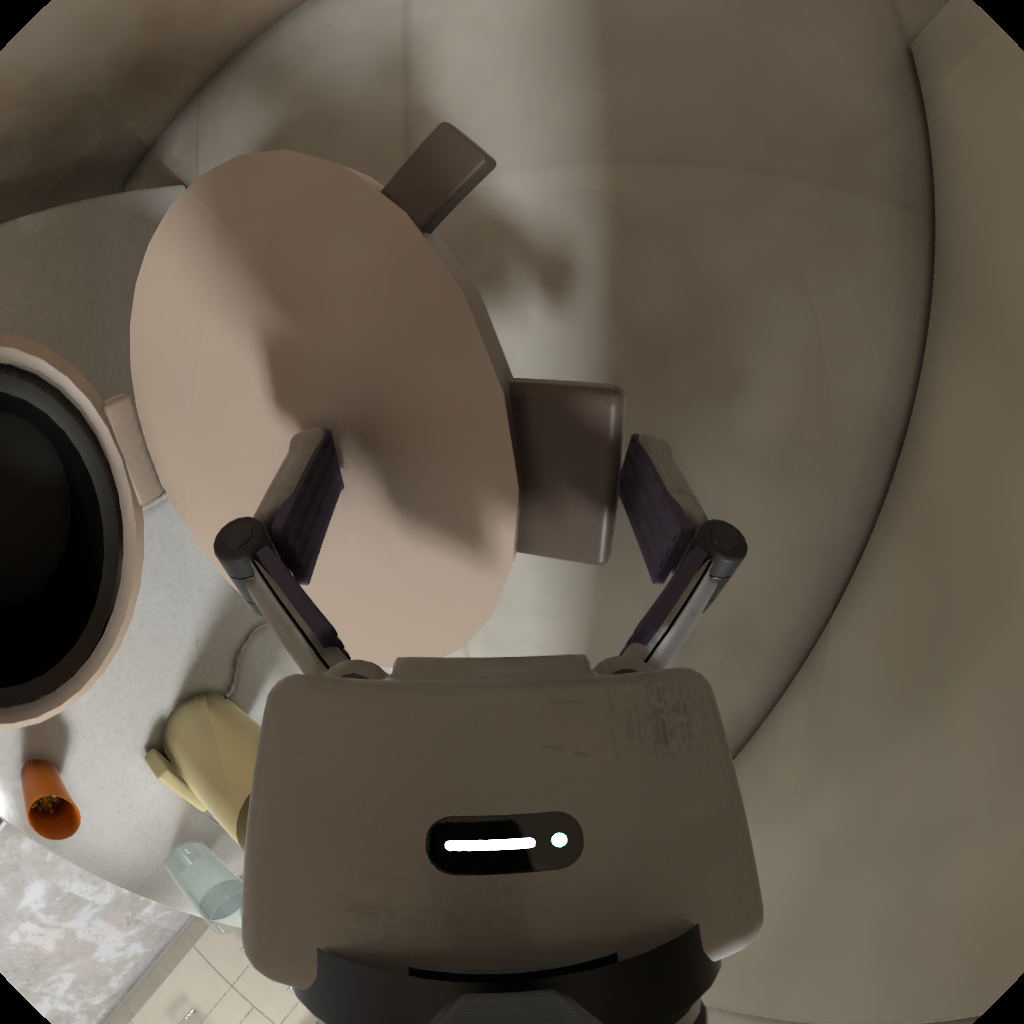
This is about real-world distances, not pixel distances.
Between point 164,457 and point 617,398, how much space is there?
0.261 m

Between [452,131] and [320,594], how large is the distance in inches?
7.90

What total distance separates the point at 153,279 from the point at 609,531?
24.0 cm

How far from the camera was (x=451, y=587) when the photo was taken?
154mm

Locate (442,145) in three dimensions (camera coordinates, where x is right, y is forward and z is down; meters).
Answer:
(-0.018, 0.076, -0.094)

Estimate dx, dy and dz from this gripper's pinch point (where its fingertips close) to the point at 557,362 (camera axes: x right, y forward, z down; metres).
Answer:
(0.036, 0.093, -0.068)

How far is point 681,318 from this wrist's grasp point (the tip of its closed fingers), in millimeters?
137

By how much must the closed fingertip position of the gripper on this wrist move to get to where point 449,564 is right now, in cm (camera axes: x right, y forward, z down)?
(-1.3, 1.3, 3.7)

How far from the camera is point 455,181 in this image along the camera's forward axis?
8.1cm

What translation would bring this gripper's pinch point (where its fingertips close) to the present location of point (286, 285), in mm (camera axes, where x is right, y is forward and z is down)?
(-65, -25, -57)

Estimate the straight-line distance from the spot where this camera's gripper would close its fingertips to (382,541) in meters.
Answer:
0.053

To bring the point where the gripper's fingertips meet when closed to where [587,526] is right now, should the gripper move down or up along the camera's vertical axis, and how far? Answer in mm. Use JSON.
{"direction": "down", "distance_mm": 23}

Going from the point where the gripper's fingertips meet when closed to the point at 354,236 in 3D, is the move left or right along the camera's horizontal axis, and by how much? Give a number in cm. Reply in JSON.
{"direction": "left", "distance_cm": 3.5}

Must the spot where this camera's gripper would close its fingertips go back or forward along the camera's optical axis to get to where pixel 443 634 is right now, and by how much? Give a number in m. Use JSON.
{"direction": "forward", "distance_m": 0.037}

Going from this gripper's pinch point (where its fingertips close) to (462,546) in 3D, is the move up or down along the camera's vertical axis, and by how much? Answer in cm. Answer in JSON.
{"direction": "down", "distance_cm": 3.0}

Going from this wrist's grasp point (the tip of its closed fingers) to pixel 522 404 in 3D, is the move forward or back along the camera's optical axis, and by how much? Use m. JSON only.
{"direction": "back", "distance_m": 0.021}

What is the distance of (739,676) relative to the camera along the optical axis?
0.930 feet

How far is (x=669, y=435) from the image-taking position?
8.72 inches

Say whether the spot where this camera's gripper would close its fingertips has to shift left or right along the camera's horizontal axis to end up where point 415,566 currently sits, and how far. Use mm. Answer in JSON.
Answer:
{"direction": "left", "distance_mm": 27}

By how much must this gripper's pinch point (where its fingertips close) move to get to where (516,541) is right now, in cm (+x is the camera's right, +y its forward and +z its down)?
(1.1, 0.2, 2.8)
